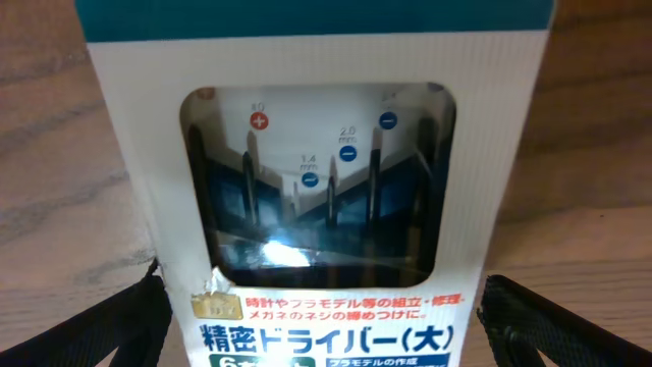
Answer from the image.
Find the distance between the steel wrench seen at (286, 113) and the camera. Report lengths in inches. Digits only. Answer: not in this picture
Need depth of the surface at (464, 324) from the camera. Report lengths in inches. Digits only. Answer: 3.2
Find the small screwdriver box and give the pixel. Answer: (317, 184)
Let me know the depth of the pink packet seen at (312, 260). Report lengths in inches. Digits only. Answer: not in the image
